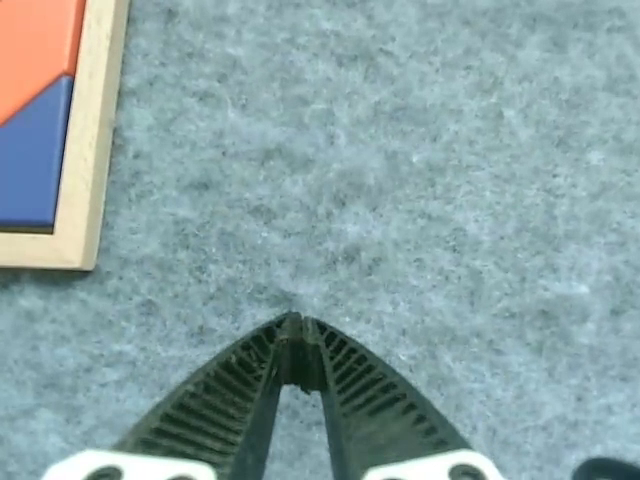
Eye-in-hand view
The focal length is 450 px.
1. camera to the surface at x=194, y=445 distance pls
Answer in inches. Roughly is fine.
The surface at x=194, y=445 sits about 3 inches away.
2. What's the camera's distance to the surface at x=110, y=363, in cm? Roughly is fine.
The depth is 14 centimeters.
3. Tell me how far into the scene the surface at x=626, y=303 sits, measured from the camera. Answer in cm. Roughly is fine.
Looks like 14 centimeters.
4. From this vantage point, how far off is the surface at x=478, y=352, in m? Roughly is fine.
It's 0.14 meters away.
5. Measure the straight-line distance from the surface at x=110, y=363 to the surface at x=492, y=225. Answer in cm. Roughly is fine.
About 12 centimeters apart.
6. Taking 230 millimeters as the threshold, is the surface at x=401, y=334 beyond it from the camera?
no
